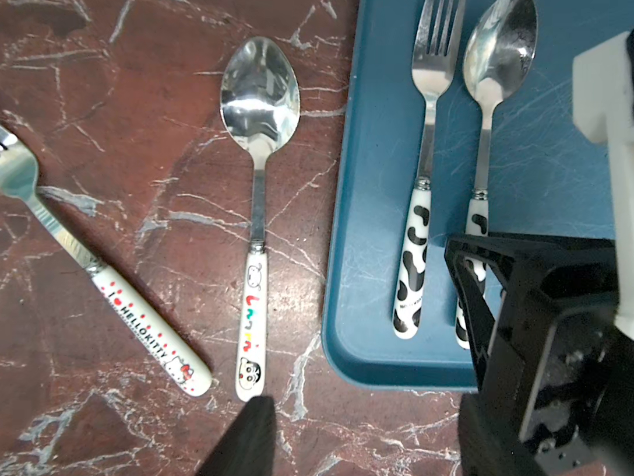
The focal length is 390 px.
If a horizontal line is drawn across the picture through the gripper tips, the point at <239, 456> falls below it.
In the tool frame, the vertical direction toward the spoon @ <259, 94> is up.
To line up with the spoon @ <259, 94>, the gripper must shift left.
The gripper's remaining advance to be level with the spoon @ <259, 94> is 112 millimeters.
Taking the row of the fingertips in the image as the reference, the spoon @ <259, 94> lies above it.
